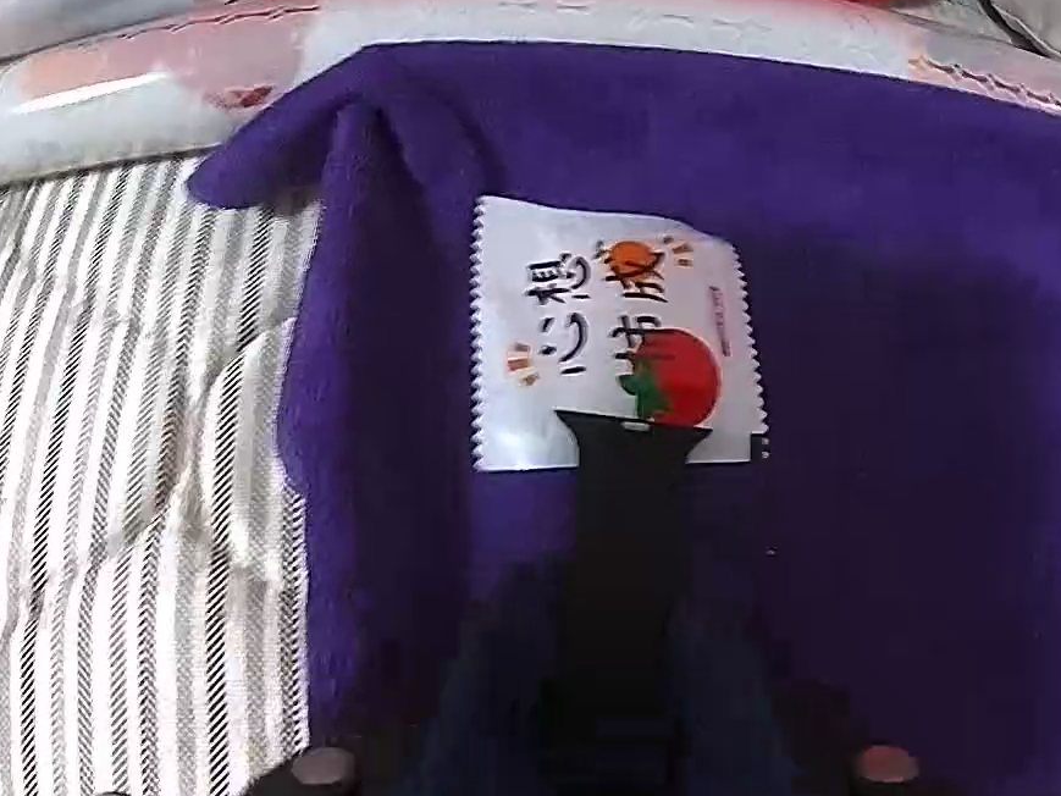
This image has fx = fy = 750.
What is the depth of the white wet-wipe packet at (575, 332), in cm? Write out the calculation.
Physical size ≈ 6.3 cm
Opposite edges: (473, 334), (751, 331)
Apparent size = √((751 - 473)² + (334 - 331)²) = 278 px
Depth = focal length × physical size / apparent size = 750 × 6.3 / 278 = 17.0 cm
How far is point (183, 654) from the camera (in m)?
0.132
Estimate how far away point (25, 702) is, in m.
0.120
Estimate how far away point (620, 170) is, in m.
0.175
